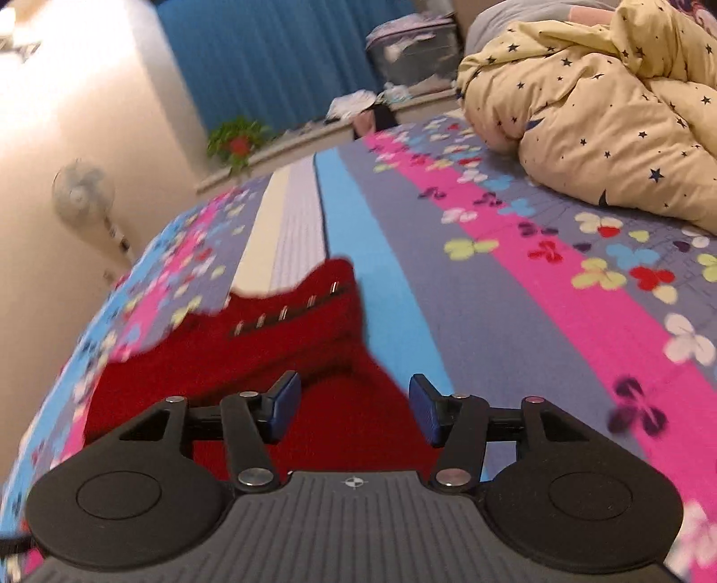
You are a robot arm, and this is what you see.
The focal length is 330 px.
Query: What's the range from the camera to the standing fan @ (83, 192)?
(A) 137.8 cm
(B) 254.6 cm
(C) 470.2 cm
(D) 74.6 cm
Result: A
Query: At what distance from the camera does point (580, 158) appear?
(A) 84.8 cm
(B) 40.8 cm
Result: B
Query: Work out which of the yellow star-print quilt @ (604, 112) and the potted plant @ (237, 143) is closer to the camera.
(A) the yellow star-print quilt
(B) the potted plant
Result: A
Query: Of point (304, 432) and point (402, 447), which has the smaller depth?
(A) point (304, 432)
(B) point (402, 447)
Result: B
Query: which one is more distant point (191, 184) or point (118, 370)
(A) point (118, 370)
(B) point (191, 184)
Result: B
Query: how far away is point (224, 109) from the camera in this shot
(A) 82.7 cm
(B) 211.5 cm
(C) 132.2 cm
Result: B
